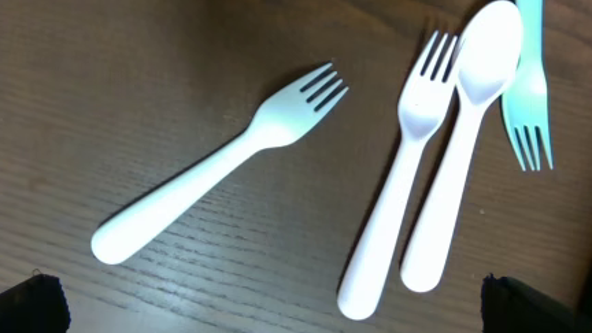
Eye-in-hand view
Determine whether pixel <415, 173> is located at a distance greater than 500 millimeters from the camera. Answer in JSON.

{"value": false}

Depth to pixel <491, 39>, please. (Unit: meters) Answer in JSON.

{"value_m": 0.234}

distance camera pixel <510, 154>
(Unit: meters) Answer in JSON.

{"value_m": 0.254}

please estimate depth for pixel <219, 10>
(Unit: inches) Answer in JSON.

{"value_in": 8.8}

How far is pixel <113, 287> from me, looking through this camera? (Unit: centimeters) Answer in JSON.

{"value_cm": 24.0}

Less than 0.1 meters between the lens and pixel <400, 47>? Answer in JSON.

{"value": false}

